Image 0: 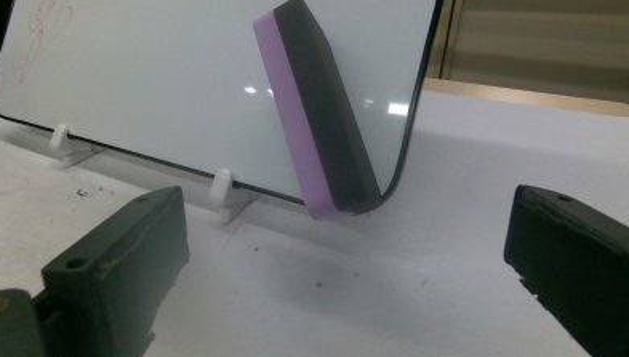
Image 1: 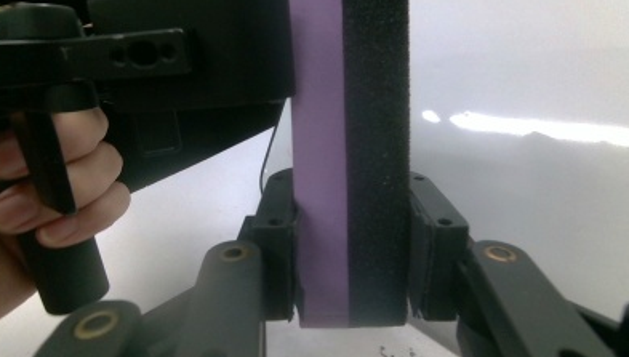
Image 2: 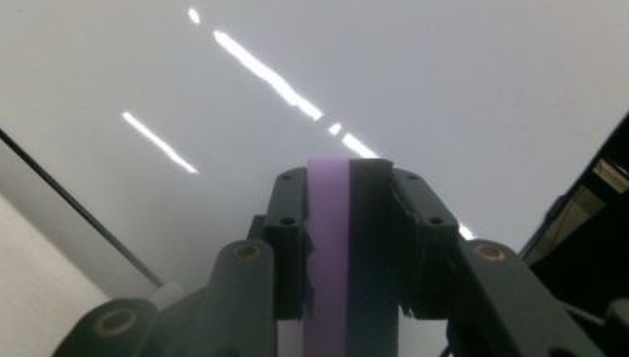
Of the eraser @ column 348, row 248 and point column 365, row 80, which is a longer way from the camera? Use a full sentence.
Looking at the eraser @ column 348, row 248 and point column 365, row 80, the one further back is point column 365, row 80.
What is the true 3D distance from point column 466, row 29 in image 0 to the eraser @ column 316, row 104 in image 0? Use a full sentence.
From point column 466, row 29 in image 0 to the eraser @ column 316, row 104 in image 0 it is 125.5 cm.
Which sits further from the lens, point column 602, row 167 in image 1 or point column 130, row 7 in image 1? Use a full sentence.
Between point column 130, row 7 in image 1 and point column 602, row 167 in image 1, the object deeper in the scene is point column 602, row 167 in image 1.
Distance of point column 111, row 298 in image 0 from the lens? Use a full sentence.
From the lens, point column 111, row 298 in image 0 is about 6.1 cm away.
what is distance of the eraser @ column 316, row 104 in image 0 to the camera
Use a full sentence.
The eraser @ column 316, row 104 in image 0 sits 15.5 cm from the camera.
